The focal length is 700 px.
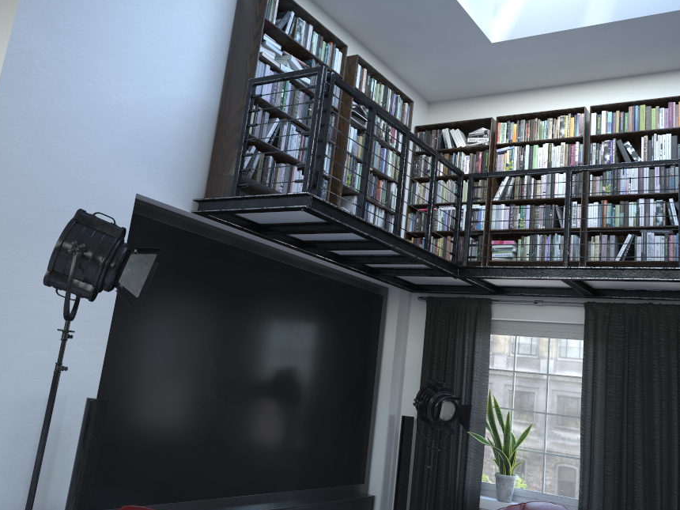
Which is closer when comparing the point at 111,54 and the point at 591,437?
the point at 111,54

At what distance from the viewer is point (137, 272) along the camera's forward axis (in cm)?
319

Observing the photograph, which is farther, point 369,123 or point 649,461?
point 649,461

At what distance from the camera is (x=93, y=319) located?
4.04 m

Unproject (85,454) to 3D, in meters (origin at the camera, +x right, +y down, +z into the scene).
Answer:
(-1.33, 1.04, 3.76)

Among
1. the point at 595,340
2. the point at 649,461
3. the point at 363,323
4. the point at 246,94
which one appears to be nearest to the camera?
the point at 246,94

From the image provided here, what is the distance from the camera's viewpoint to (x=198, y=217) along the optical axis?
15.7 feet

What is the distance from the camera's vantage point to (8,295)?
361 centimetres

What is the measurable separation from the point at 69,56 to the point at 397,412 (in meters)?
4.57

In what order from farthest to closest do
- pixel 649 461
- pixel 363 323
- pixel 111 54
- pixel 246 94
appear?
pixel 363 323
pixel 649 461
pixel 246 94
pixel 111 54

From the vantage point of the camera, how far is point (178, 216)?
15.5 feet

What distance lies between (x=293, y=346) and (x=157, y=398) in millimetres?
1440

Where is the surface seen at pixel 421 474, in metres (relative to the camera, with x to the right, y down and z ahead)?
(0.76, 2.04, 6.67)

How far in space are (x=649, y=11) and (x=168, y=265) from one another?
4163 mm

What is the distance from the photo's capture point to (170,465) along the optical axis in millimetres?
4685

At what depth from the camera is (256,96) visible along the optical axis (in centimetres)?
460

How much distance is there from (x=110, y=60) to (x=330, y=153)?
1944 mm

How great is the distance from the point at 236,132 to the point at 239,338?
1532 mm

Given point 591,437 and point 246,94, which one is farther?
point 591,437

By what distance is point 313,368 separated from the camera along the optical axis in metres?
6.00

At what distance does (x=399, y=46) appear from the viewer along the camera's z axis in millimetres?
6385

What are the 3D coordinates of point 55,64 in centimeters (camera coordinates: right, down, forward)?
(-156, -104, 380)

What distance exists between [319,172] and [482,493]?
3.79m
